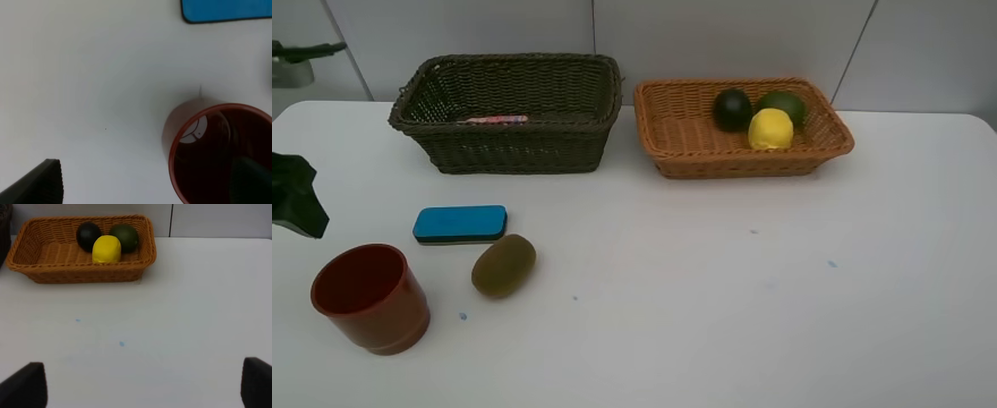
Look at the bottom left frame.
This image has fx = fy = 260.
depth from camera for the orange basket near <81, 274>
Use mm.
It's about 505 mm away.
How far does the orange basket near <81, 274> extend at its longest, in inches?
Roughly 11.4 in.
